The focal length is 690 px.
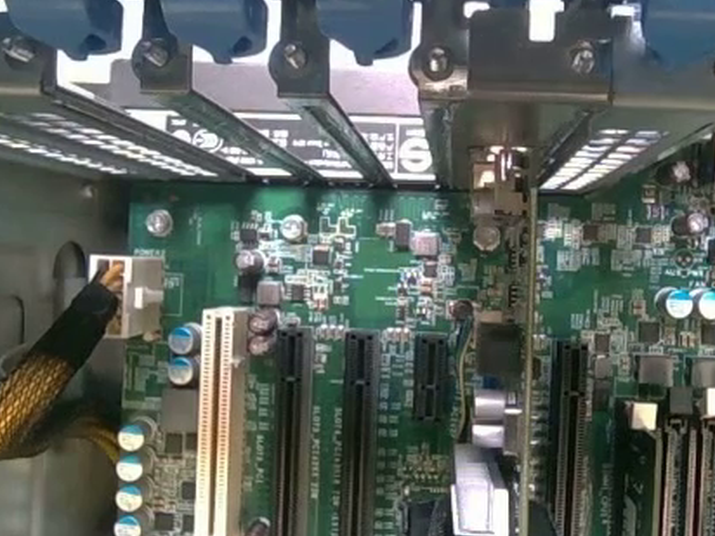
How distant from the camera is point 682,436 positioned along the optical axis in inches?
7.47

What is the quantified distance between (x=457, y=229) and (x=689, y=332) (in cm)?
7.6

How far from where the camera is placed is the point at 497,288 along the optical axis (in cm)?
20.4

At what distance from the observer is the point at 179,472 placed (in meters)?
0.216

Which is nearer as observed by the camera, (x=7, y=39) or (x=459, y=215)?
(x=7, y=39)

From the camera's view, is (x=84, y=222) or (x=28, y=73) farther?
(x=84, y=222)

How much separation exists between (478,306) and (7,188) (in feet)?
0.423

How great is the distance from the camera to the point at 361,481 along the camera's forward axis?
207 mm

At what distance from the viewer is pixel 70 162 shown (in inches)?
6.96

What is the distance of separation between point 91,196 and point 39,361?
0.235 ft

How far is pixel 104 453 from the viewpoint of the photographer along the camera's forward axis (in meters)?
0.220

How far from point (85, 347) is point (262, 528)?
8.5 centimetres

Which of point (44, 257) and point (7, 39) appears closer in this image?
point (7, 39)

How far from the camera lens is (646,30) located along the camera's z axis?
0.270 feet

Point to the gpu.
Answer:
(498, 415)

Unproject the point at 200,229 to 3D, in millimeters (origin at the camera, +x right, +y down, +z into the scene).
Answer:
(-48, -12, 216)

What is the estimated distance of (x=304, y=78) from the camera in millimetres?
100

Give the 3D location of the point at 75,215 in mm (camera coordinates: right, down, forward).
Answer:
(-80, -15, 204)
